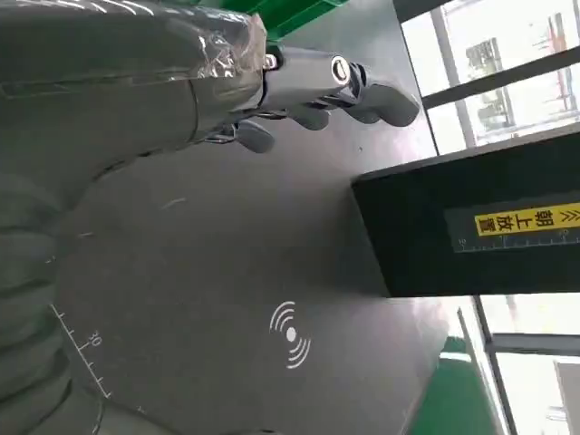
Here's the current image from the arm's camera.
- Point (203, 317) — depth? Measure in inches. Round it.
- Looks like 10 in.
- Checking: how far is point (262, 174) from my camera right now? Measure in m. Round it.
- I'd say 0.31 m.
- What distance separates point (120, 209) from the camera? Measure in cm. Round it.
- I'd estimate 21 cm.
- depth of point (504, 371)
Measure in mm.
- 2596 mm from the camera.
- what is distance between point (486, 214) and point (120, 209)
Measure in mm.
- 301 mm or so.
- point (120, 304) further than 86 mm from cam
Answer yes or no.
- yes
